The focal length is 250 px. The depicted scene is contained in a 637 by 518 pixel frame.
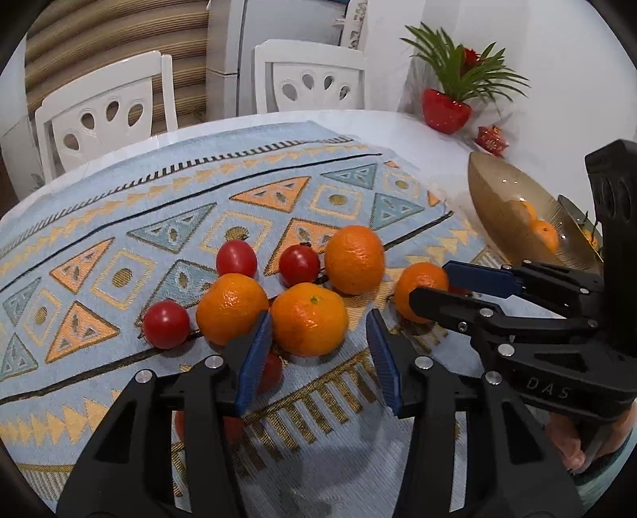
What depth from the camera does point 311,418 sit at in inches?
4.40

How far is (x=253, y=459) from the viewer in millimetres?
90

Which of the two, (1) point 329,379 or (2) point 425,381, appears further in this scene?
(1) point 329,379

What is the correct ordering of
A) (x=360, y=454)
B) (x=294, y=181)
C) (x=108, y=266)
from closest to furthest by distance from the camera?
(x=360, y=454)
(x=108, y=266)
(x=294, y=181)

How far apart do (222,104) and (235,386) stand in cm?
113.8

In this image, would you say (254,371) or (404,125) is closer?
(254,371)

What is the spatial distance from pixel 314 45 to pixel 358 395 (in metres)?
0.70

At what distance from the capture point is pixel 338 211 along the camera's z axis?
0.22 m

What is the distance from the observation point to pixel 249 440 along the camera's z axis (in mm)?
98

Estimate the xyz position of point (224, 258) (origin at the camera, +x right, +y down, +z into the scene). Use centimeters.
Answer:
(-5.9, 0.2, 14.7)

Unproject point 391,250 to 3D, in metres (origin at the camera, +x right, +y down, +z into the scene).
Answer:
(0.062, -0.004, 0.203)

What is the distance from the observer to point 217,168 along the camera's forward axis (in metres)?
0.24

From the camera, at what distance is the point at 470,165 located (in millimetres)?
248

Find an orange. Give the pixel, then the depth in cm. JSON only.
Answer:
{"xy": [309, 319], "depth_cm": 12.1}

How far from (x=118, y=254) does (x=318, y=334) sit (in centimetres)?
16.9

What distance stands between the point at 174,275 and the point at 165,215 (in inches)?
2.69

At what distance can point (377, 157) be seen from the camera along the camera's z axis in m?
0.31

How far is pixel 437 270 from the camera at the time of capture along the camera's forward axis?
0.15 m
